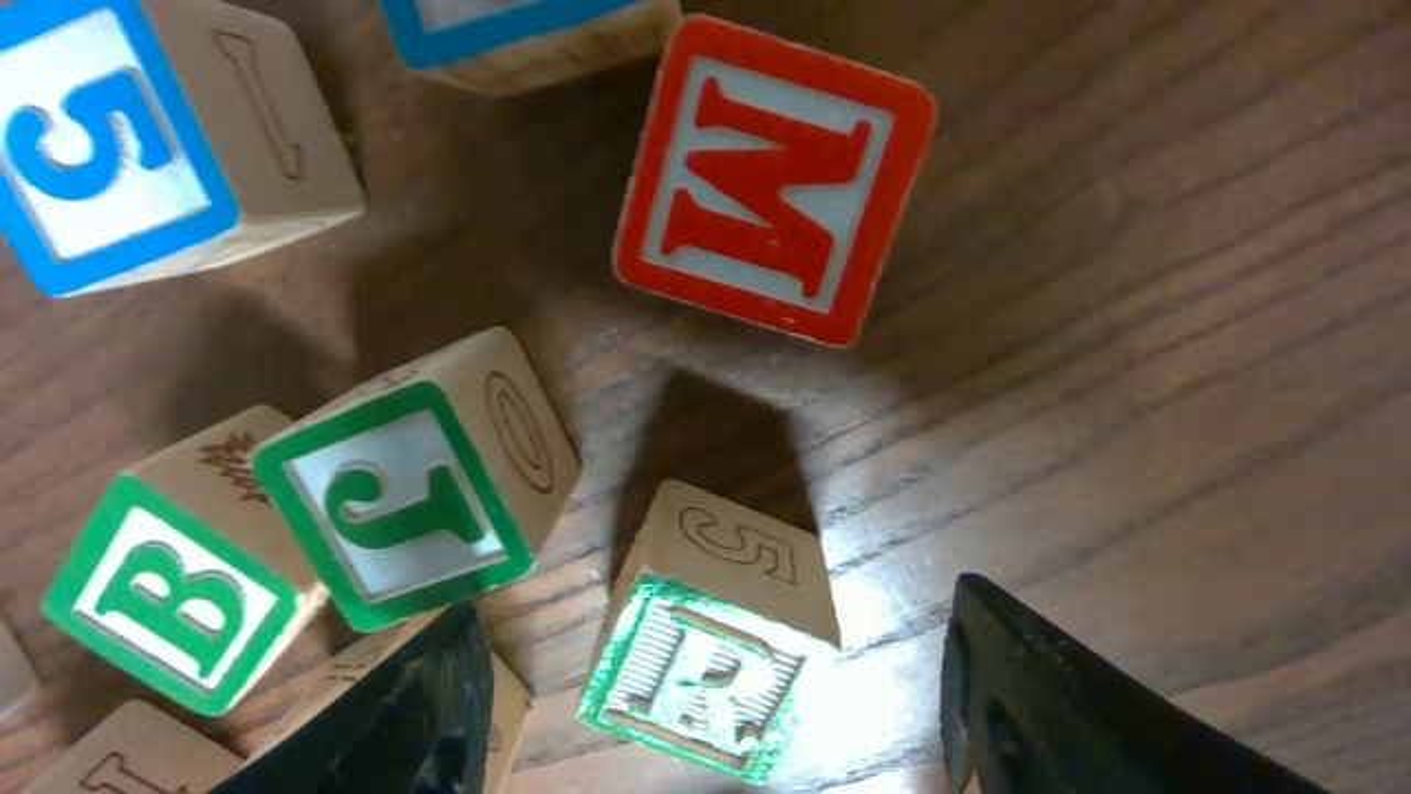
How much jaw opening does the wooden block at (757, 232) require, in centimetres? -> 3.0 cm.
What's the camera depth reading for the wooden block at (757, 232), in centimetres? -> 8.1 cm.
